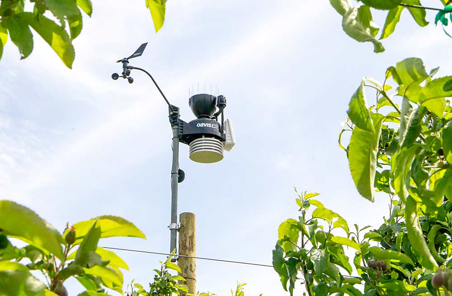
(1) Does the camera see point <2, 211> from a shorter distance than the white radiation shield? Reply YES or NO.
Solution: YES.
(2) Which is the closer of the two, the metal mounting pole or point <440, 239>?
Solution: Point <440, 239>.
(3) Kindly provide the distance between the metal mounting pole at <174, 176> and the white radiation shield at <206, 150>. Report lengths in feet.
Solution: Around 0.9 feet.
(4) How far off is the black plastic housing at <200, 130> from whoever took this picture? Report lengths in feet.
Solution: Around 16.2 feet.
